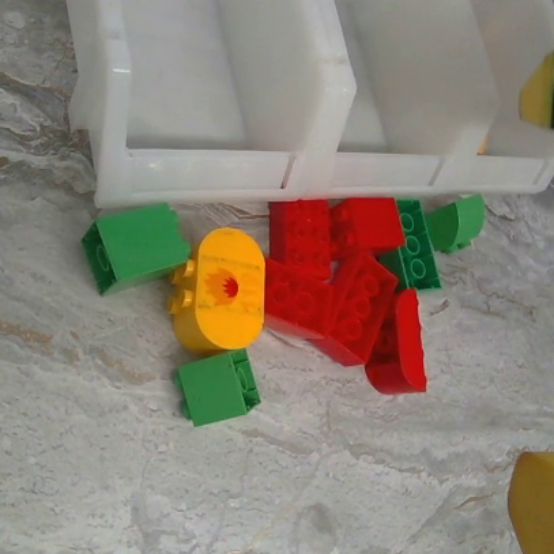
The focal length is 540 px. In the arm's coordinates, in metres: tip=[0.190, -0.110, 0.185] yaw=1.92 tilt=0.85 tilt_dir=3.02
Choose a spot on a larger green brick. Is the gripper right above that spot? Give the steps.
Larger green brick: at (135, 247)
Going straight down, the gripper lands at: (63, 459)
Error right in the image: about 0.019 m
Error up in the image: about 0.095 m
Image right, in the arm's axes = (cos(yaw), sin(yaw)) = (cos(1.92), sin(1.92)) = (-0.342, 0.940)
Image up, in the arm's axes = (-sin(yaw), cos(yaw)) = (-0.940, -0.342)
Move = error right * image right + error up * image up = 0.019 * (-0.342, 0.940) + 0.095 * (-0.940, -0.342) = (-0.096, -0.015) m
New position = tip + move = (0.190, -0.110) + (-0.096, -0.015) = (0.094, -0.125) m
Length of the move = sqrt((-0.096)^2 + (-0.015)^2) = 0.097 m
Lined up (within 0.02 m)? 0.097 >= 0.02, so no
